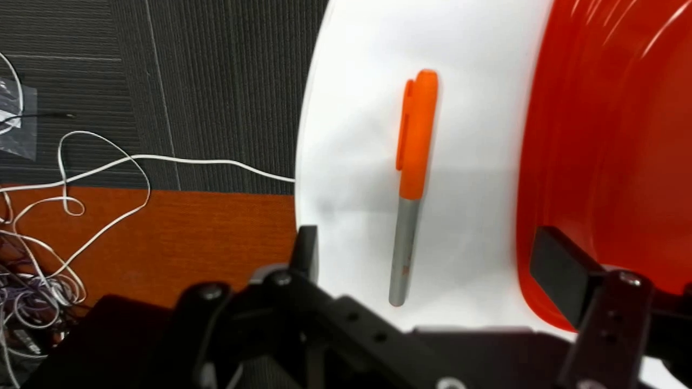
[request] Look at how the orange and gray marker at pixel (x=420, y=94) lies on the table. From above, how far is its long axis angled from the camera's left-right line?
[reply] roughly 88 deg
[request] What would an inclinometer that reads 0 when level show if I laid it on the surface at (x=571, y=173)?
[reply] roughly 4 deg
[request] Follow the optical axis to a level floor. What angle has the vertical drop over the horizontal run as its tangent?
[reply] roughly 63 deg
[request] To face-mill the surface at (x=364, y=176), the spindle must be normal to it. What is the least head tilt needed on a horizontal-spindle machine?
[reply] roughly 90 deg
